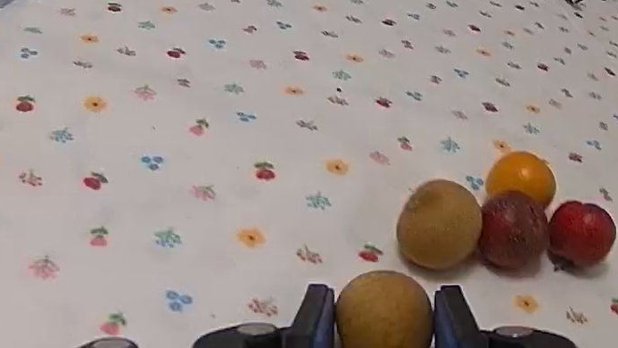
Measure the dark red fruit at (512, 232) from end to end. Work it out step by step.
Physical size ≈ 2.6 cm
Endpoints: (509, 272), (517, 193)
Apparent size = √((517 − 509)² + (272 − 193)²) = 79 px
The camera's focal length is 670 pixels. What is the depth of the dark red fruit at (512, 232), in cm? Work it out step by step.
Distance from the camera = focal length × physical size ÷ apparent size = 670 × 2.6 ÷ 79 = 22.1 cm
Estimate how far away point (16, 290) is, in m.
0.152
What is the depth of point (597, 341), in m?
0.202
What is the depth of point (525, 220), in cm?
21.0
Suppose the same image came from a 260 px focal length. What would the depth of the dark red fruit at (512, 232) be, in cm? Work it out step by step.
Distance from the camera = focal length × physical size ÷ apparent size = 260 × 2.6 ÷ 79 = 8.6 cm
